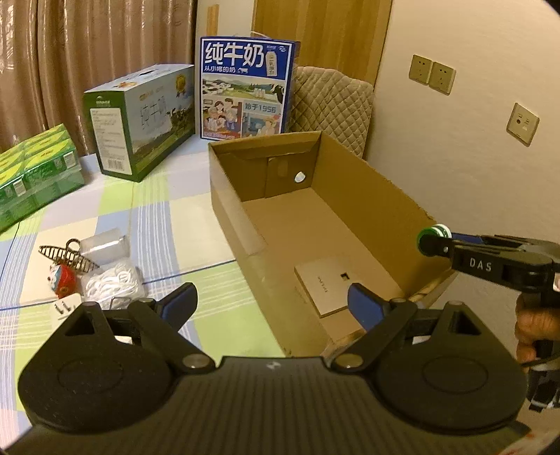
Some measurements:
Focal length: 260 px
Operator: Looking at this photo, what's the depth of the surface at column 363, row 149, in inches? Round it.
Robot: 35 inches
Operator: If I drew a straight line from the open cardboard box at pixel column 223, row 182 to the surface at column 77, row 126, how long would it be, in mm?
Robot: 1324 millimeters
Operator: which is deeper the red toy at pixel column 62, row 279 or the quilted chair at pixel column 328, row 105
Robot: the quilted chair
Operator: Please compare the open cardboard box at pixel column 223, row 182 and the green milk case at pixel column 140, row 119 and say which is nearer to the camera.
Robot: the open cardboard box
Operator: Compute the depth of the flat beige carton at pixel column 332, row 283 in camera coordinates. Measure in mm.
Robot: 348 millimeters
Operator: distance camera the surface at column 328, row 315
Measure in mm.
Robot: 316 millimeters
